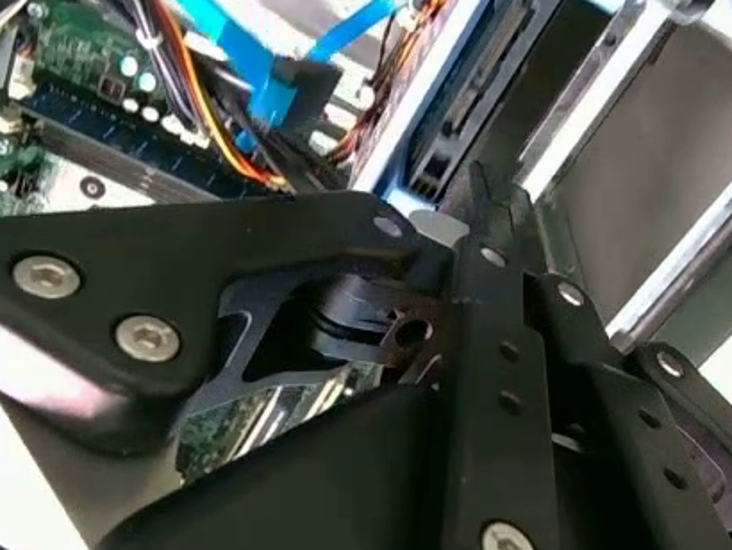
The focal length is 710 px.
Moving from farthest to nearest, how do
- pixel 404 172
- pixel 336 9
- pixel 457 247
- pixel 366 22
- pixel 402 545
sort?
pixel 336 9, pixel 366 22, pixel 404 172, pixel 457 247, pixel 402 545

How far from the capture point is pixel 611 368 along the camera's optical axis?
10.4cm

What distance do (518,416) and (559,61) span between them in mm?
112

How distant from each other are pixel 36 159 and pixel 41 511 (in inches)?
12.45

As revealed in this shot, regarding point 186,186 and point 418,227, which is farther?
point 186,186

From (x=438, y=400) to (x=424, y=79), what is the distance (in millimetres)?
113

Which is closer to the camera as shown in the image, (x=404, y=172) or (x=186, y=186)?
(x=404, y=172)

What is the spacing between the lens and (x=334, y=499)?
2.87 inches

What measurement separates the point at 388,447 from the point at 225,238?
1.42 inches

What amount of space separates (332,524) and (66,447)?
1.09 inches

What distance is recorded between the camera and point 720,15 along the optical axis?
152 millimetres

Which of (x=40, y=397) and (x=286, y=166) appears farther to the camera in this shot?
(x=286, y=166)

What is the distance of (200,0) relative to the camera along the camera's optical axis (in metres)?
0.15

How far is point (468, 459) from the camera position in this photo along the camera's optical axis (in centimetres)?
7.4

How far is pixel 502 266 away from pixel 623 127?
0.660ft

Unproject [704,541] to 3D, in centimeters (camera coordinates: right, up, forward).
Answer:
(3.8, -3.0, 7.6)

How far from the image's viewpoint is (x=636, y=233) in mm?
246

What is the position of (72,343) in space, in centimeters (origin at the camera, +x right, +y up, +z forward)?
(-2.8, -0.7, 7.2)

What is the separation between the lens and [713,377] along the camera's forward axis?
410 millimetres

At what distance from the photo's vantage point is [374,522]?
2.84 inches

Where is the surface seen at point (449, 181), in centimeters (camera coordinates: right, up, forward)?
(2.2, 2.5, 18.8)

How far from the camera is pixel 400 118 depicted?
0.609ft

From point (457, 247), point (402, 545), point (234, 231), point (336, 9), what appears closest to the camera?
point (402, 545)
